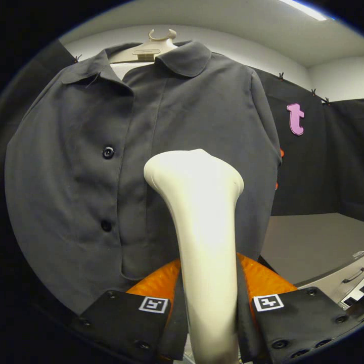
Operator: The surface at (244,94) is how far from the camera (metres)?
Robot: About 0.198 metres.
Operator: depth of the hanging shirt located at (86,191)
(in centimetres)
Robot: About 17.4 centimetres.
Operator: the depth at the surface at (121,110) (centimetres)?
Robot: About 17.8 centimetres.
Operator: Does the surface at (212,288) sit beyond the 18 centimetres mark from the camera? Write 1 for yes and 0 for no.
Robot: 0
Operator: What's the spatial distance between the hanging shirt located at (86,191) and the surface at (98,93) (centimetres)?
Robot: About 14.8 centimetres.
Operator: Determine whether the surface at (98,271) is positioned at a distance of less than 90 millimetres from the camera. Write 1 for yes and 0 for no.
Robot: 0
